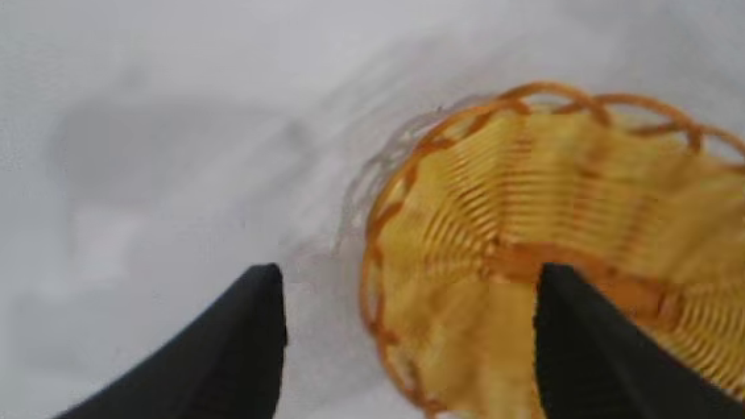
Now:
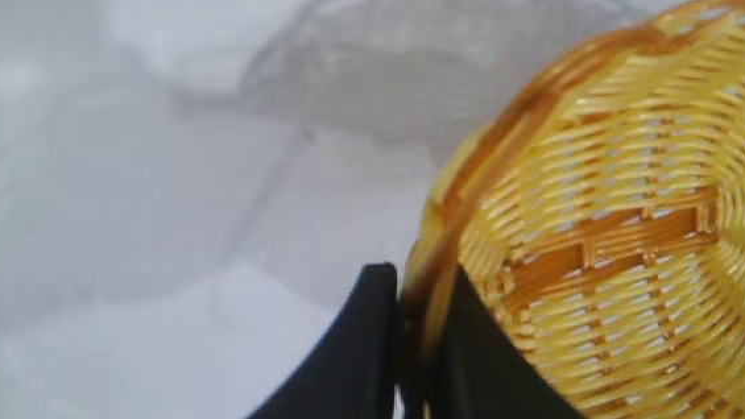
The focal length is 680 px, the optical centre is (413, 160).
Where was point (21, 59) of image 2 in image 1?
[210, 94]
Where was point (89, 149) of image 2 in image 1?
[270, 155]
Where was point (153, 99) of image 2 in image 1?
[310, 103]
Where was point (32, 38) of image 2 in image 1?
[214, 76]
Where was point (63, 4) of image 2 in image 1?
[231, 44]
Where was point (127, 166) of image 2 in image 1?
[302, 163]
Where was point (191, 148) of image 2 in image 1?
[349, 138]
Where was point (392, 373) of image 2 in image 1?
on the gripper
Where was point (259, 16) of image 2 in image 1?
[377, 17]
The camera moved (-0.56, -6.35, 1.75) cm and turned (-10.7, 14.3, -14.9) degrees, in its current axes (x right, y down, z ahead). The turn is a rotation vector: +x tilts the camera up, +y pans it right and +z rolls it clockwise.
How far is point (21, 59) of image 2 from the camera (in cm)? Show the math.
In image 1: (210, 94)
Lens distortion: small
With the camera's turn undone = (210, 94) rotated by (10.7, -14.3, 14.9) degrees = (39, -137)
Disparity in y = -137 - 59 = -196 px
Pixels from centre = -137 - 160 = -297 px
Depth = (focal length × move down - pixels from centre × move ahead) / disparity = (680 × (-6.35) - (-297) × 1.75) / (-196) = (-4318 - (-519.75)) / (-196) = -3798.25 / (-196) = 19.4 cm
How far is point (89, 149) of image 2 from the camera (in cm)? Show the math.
In image 1: (270, 155)
Lens distortion: small
With the camera's turn undone = (270, 155) rotated by (10.7, -14.3, 14.9) degrees = (99, -44)
Disparity in y = -44 - 149 = -193 px
Pixels from centre = -44 - 160 = -204 px
Depth = (focal length × move down - pixels from centre × move ahead) / disparity = (680 × (-6.35) - (-204) × 1.75) / (-193) = (-4318 - (-357)) / (-193) = -3961 / (-193) = 20.5 cm
